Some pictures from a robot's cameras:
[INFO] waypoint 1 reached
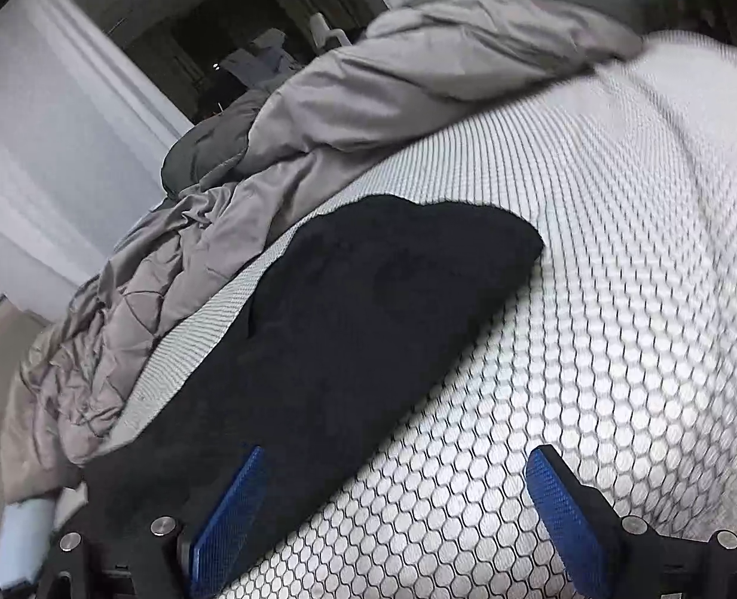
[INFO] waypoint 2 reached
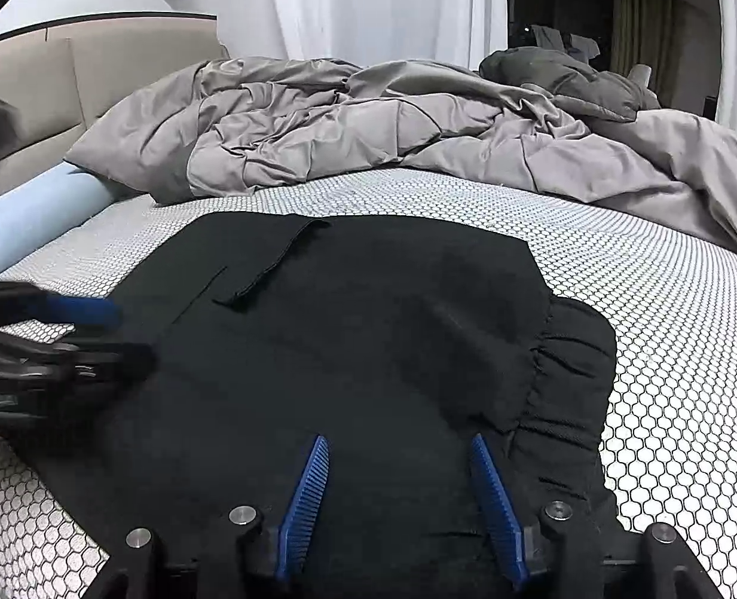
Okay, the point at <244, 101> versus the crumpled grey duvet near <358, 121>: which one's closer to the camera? The crumpled grey duvet near <358, 121>
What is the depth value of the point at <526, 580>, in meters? 0.048 meters
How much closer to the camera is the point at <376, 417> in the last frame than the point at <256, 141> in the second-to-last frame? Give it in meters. 0.499 meters
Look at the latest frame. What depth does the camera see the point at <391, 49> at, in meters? 1.517 meters
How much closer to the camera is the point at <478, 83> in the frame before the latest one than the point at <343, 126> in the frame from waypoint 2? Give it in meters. 0.222 meters
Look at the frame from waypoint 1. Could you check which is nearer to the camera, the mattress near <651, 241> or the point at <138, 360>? The mattress near <651, 241>
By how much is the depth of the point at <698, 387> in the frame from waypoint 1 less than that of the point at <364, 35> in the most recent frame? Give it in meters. 1.384 meters
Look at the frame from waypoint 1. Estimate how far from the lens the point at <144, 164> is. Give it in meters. 1.534 meters
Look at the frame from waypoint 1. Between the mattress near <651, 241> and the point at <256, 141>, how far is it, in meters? 0.657 meters
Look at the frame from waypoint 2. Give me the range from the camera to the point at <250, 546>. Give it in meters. 0.060 meters
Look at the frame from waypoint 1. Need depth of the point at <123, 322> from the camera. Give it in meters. 0.724 meters
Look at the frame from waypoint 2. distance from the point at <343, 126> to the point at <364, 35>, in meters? 1.288 meters
